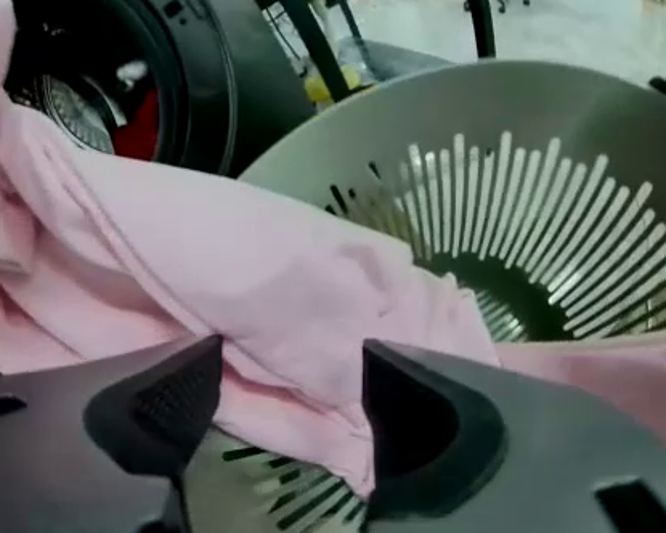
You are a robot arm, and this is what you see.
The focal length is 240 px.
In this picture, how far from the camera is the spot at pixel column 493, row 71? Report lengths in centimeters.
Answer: 13 centimeters.
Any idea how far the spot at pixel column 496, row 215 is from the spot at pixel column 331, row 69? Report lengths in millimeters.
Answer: approx 415 millimeters
